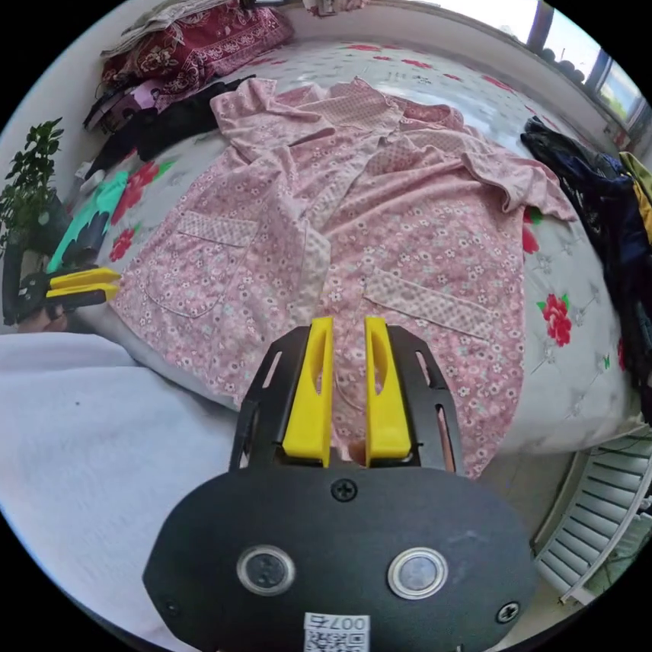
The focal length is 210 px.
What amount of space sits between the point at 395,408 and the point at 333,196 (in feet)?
0.79

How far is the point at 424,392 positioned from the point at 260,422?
0.06 meters

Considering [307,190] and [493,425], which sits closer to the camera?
[493,425]

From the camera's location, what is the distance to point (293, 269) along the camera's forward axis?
200 mm

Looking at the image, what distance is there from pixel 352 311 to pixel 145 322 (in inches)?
9.99

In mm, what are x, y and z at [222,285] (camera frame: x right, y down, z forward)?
(-112, -44, 215)

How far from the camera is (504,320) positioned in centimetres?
18.6

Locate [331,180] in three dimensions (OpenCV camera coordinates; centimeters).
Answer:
(0.6, -18.5, 23.6)

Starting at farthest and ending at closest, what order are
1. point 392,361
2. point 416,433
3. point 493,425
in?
point 493,425, point 392,361, point 416,433

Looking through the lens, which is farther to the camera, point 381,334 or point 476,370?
point 476,370

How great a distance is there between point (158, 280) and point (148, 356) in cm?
9.8

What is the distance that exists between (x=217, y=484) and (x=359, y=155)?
35.5 centimetres

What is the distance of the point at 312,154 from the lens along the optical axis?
0.833ft

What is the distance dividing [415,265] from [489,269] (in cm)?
9.5

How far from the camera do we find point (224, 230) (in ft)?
0.77

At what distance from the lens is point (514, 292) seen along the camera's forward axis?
7.48 inches

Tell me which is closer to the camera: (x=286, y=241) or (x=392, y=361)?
(x=392, y=361)

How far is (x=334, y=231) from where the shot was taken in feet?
0.70

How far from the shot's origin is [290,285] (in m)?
0.20

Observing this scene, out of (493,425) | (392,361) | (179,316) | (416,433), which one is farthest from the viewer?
(179,316)

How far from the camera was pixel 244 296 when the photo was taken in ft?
0.68

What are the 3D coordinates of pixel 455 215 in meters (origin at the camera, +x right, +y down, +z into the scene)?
(0.156, -0.135, 0.212)

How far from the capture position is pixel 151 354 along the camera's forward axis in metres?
0.21
